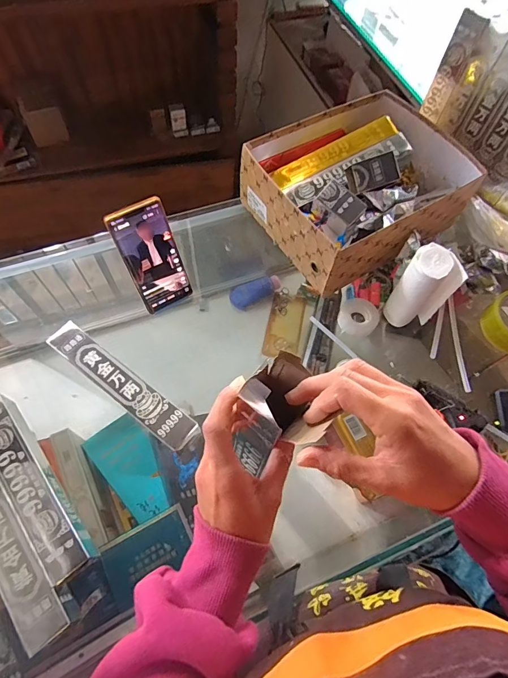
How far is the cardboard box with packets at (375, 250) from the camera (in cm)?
62.0
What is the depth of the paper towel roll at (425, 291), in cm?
53.9
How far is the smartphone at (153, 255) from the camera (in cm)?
52.7
